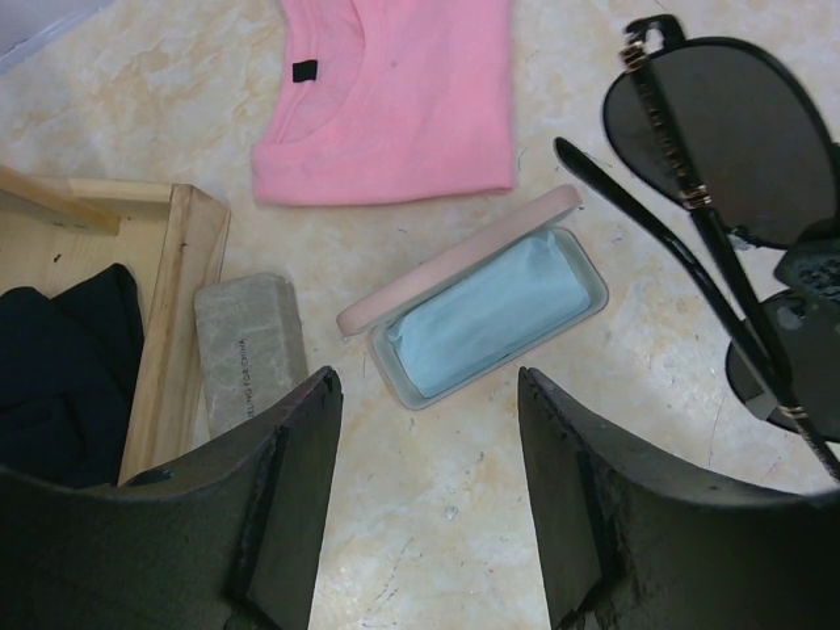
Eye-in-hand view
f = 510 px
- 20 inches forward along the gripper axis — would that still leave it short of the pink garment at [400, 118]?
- No.
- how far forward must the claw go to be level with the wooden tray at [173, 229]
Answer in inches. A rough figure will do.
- About 8 inches.
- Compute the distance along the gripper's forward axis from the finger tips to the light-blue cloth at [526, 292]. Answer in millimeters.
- About 162 millimeters.
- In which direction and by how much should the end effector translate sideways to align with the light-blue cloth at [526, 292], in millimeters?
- 67 millimeters right.
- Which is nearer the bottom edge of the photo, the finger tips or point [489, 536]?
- Point [489, 536].
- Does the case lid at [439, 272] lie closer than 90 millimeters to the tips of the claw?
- No.
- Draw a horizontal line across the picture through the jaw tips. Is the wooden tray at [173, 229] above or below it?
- Above.
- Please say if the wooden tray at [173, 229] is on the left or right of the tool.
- Left.
